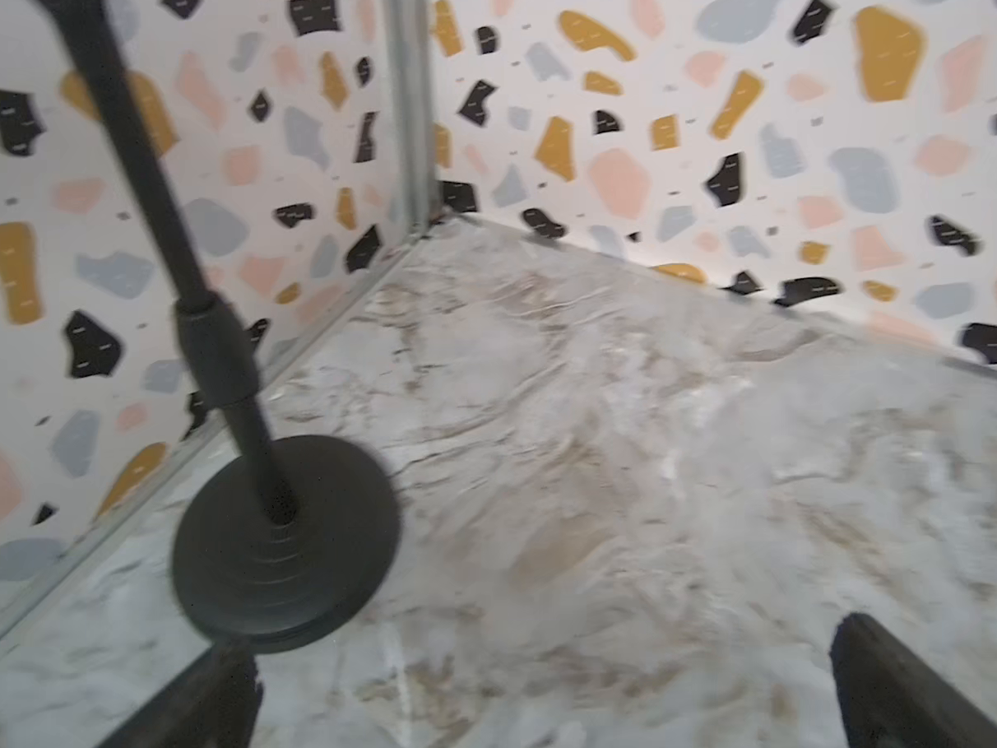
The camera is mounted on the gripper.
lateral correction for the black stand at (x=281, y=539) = left
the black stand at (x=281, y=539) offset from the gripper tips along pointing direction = 14.7 centimeters
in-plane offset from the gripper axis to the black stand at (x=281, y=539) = left by 12.3 centimeters / down by 12.2 centimeters
